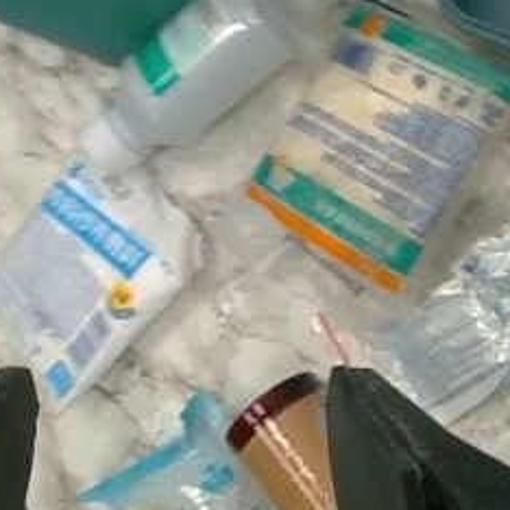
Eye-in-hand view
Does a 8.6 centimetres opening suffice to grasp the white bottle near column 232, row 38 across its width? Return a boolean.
True
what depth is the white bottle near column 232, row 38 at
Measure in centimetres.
Around 34 centimetres
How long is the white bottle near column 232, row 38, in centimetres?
Around 10 centimetres
